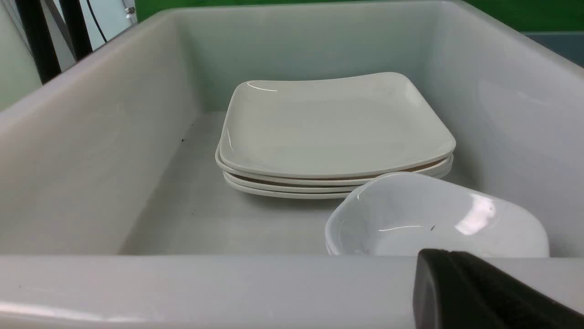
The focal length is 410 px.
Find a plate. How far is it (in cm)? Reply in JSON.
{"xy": [347, 127], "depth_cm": 45.1}
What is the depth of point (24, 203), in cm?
25.0
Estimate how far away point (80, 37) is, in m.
0.909
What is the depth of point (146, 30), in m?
0.439
